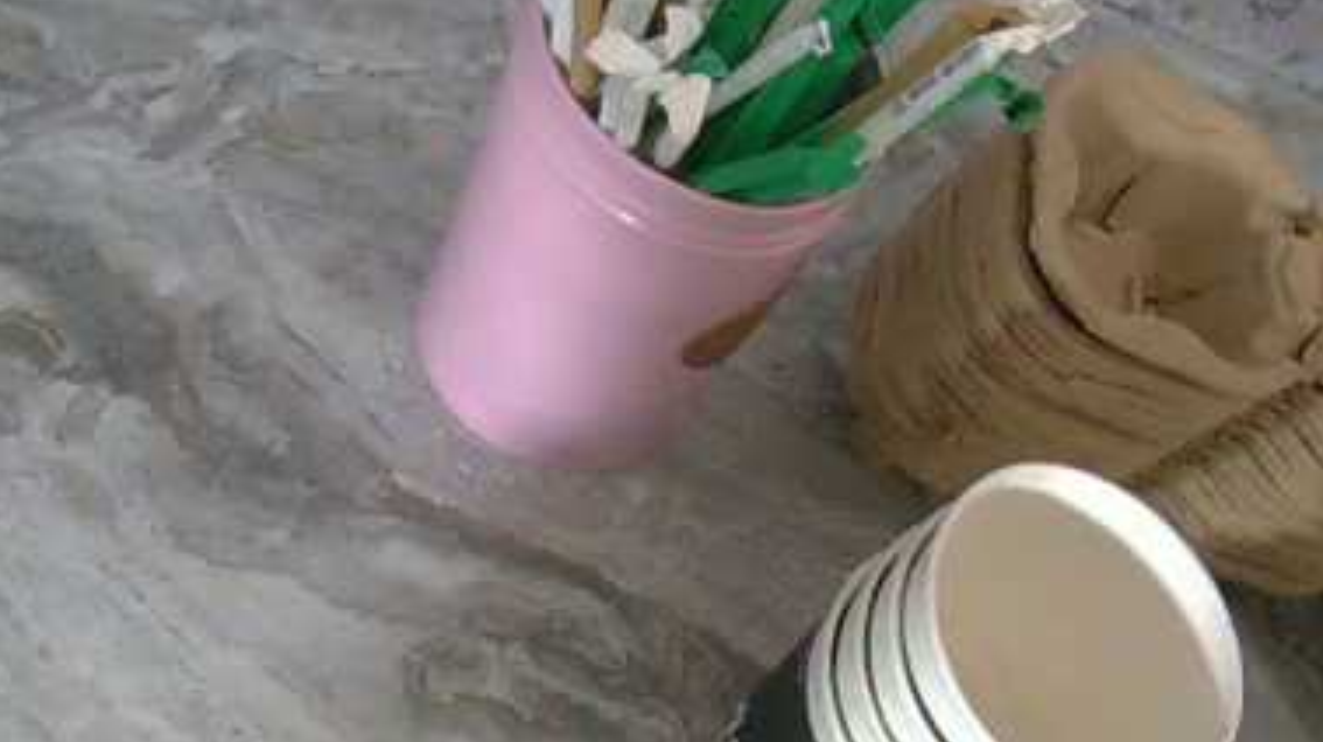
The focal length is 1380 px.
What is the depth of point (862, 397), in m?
0.480
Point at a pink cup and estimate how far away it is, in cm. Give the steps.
Location: (593, 281)
Edges: (463, 197), (722, 355)
Size in pixels = sqrt((722 - 463)^2 + (355 - 197)^2) = 303 px
Physical size: about 9.3 cm
Distance = focal length * physical size / size in pixels = 1380 * 9.3 / 303 = 42.4 cm
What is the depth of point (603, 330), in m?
0.409
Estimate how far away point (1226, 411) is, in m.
0.415
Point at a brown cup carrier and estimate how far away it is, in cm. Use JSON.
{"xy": [1268, 313], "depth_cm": 42.2}
